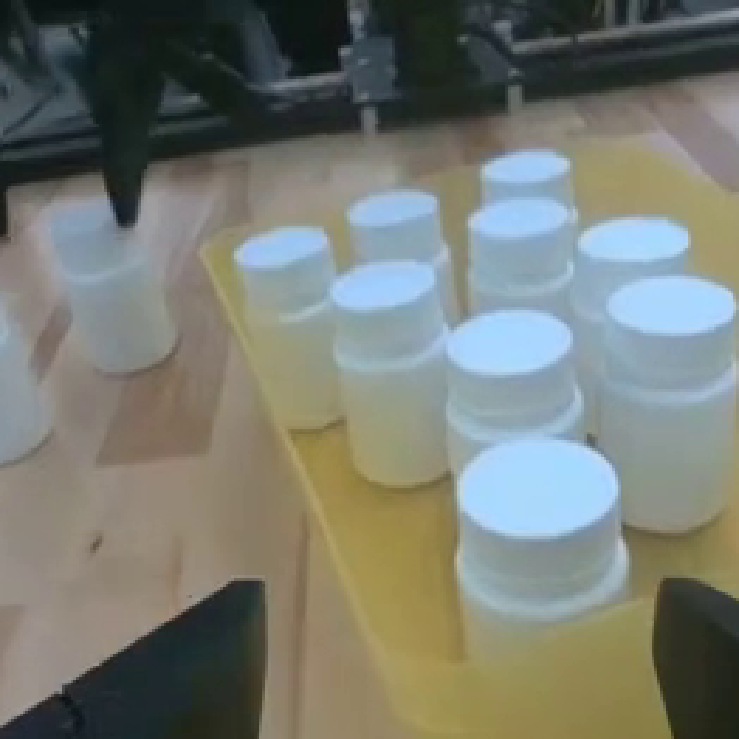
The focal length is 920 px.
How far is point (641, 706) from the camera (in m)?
0.203
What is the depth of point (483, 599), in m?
0.204
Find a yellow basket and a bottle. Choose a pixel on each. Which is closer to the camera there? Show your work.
Yellow basket: pixel (537, 723), depth ≈ 19.3 cm
Bottle: pixel (669, 328), depth ≈ 24.8 cm
Comparison: 19.3 < 24.8
Answer: yellow basket
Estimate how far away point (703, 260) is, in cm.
35.8
